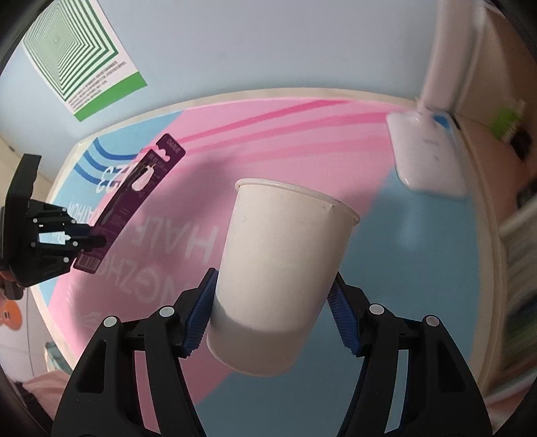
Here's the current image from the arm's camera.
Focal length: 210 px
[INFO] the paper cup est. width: 51 millimetres
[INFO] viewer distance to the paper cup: 78 millimetres
